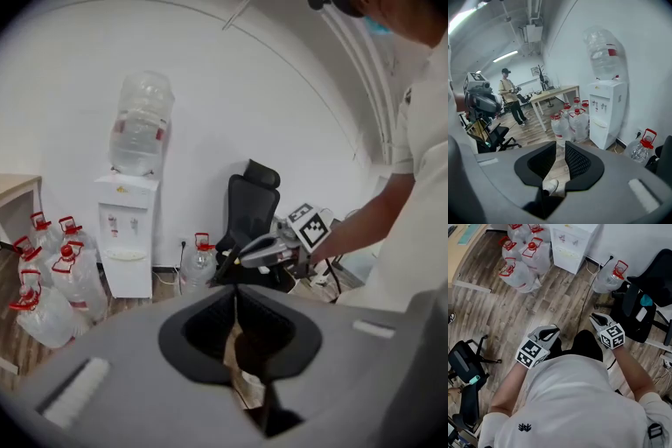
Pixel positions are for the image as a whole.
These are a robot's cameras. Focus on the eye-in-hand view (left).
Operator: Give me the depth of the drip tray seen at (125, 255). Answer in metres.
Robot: roughly 0.637 m
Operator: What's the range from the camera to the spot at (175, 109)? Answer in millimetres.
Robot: roughly 617 mm
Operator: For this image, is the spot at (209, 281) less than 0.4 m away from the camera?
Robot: nope
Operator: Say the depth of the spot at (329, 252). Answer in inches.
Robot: roughly 9.4 in
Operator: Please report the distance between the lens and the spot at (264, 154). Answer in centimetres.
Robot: roughly 93.3 cm
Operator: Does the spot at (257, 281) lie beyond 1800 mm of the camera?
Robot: nope
